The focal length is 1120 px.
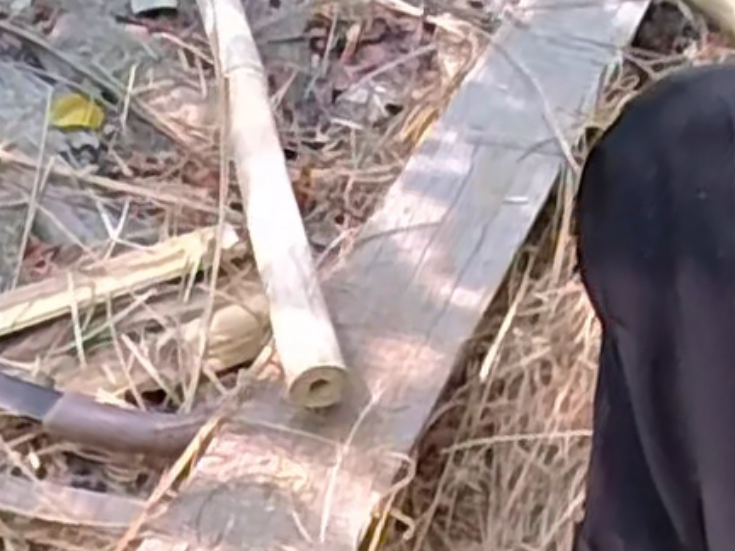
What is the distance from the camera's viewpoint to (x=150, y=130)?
99.7 cm

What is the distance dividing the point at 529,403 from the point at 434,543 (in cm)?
11.4

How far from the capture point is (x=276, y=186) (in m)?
0.772

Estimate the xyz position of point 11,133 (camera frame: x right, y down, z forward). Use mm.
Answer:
(-321, -128, 976)

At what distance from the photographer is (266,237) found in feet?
2.431

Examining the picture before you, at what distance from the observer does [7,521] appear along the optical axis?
74.8 cm

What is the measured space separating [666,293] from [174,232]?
0.500m

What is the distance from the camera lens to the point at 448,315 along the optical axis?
75.0 cm

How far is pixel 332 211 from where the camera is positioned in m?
0.927

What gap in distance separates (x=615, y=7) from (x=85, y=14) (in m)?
0.505

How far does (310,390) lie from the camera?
66.9cm

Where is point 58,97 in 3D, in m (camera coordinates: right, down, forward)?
(-0.284, -0.163, 1.000)

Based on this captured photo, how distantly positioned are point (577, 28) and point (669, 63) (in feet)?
0.258

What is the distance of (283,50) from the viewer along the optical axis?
106.6 cm

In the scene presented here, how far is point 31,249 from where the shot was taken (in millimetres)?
904

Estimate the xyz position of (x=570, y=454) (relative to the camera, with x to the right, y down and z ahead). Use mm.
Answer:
(134, 119, 786)

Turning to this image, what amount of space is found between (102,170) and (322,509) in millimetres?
432

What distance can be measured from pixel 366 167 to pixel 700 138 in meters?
0.462
